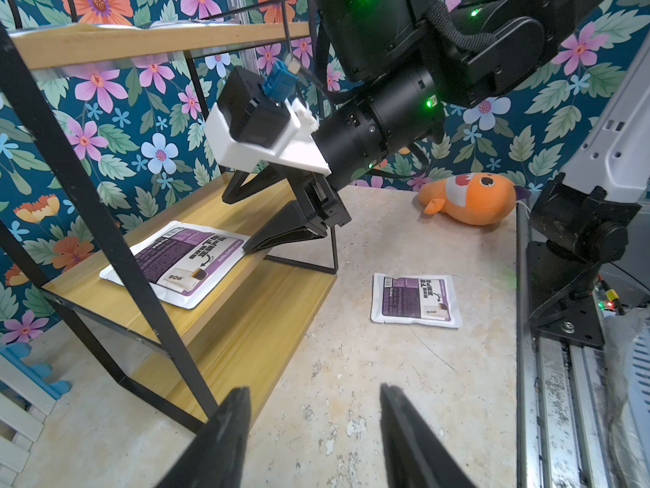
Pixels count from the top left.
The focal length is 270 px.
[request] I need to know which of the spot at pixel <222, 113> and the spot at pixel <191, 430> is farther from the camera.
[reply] The spot at pixel <191, 430>.
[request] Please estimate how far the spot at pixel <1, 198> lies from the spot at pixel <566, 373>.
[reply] 33.3 inches.
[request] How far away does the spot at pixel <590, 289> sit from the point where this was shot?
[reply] 14.6 inches.
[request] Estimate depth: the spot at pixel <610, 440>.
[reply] 10.7 inches.
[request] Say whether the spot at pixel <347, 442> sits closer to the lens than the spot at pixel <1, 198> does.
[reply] Yes.
